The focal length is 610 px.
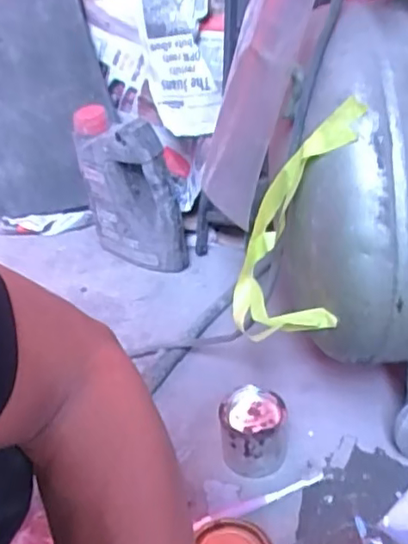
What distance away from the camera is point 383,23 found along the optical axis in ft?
1.589

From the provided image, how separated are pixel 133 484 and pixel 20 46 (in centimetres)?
91.4

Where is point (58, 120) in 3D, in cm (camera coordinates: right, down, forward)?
(-25.9, -27.0, 108.4)

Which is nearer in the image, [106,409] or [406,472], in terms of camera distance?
[106,409]

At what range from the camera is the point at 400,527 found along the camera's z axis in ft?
2.084

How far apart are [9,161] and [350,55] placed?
845 mm

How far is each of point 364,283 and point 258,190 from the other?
13.7 cm

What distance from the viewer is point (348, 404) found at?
0.782 metres

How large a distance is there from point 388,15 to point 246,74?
12.3 cm

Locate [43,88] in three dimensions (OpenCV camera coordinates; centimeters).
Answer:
(-27.7, -31.7, 105.4)

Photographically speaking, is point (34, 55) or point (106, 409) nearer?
point (106, 409)

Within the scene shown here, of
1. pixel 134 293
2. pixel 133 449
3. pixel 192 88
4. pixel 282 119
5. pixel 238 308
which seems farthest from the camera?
pixel 134 293

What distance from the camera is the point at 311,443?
0.736 m

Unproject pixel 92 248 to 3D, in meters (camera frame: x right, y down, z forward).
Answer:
(-0.207, -0.044, 1.131)

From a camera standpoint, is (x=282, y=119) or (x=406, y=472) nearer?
(x=282, y=119)

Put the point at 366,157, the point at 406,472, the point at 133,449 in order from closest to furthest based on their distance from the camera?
the point at 133,449, the point at 366,157, the point at 406,472

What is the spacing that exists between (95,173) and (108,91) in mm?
165

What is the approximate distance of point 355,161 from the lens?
1.490 feet

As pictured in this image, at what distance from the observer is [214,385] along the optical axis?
82.1cm

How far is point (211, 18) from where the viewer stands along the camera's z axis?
3.408ft

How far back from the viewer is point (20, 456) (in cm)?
29.8

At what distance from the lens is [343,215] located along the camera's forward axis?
18.53 inches

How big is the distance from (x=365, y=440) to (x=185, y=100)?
1.835 feet
